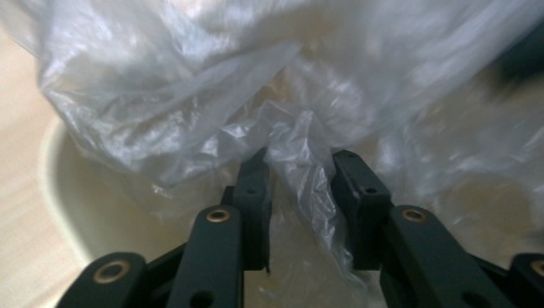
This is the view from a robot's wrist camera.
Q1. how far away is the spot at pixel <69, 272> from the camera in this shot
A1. The camera depth at the spot at pixel <69, 272> is 19.5 centimeters.

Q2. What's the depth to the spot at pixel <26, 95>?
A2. The camera depth at the spot at pixel <26, 95> is 22.6 centimeters.

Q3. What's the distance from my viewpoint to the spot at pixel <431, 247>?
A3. The distance between the lens and the spot at pixel <431, 247> is 6.4 centimeters.

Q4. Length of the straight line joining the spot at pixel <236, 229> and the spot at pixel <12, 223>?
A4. The vector from the spot at pixel <236, 229> to the spot at pixel <12, 223> has a length of 22.4 centimeters.

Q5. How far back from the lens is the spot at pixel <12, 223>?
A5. From the lens, the spot at pixel <12, 223> is about 20.1 centimeters away.

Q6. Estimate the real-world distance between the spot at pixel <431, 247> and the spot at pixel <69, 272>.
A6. A straight line from the spot at pixel <431, 247> to the spot at pixel <69, 272> would be 23.1 centimeters long.

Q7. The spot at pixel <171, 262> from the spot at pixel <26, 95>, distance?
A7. The estimated distance from the spot at pixel <26, 95> to the spot at pixel <171, 262> is 24.8 centimeters.

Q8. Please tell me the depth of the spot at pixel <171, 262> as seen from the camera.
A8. The z-distance from the camera to the spot at pixel <171, 262> is 7.0 centimeters.

